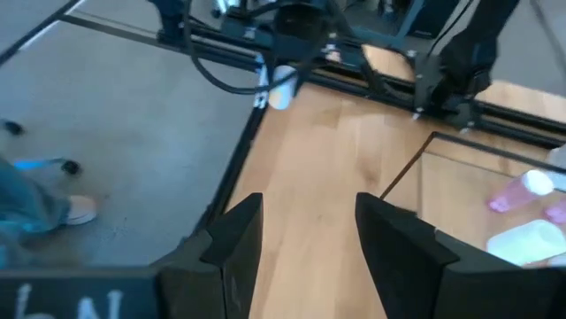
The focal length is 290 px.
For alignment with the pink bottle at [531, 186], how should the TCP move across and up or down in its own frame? right 24.1 cm; down 7.1 cm
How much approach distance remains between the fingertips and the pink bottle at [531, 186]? 16.4 cm
